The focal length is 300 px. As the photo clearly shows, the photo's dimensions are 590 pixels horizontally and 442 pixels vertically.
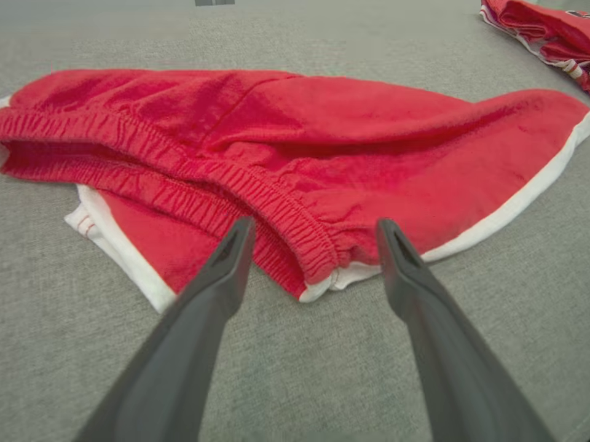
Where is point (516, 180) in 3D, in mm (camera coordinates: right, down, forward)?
(143, -26, 185)

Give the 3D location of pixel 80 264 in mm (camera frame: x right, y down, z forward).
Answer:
(-101, 21, 143)

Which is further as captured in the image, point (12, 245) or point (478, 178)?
point (478, 178)

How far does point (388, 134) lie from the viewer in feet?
0.561

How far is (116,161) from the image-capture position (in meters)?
0.152

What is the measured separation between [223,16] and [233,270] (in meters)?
0.319

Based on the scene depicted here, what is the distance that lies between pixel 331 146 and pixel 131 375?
140 mm

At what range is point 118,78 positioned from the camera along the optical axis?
161 mm

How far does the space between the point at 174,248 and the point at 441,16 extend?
42.7cm

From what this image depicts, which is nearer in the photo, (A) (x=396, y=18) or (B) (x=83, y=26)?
(B) (x=83, y=26)

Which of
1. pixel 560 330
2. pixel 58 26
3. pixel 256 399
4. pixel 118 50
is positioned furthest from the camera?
pixel 58 26

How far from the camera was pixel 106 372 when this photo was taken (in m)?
0.124

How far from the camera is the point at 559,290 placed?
0.550 feet

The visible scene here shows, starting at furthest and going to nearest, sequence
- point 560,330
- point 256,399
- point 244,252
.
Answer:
point 560,330, point 256,399, point 244,252

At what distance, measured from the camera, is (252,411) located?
0.408 ft

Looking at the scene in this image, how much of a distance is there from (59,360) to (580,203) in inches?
12.57

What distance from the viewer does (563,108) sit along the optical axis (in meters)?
0.217

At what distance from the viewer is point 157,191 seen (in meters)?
0.150

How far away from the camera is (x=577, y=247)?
0.183 metres

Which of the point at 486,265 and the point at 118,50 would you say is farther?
the point at 118,50

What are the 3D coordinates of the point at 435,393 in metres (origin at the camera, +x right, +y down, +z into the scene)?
(0.030, 0.037, 0.064)

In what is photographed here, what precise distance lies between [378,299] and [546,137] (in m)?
0.181
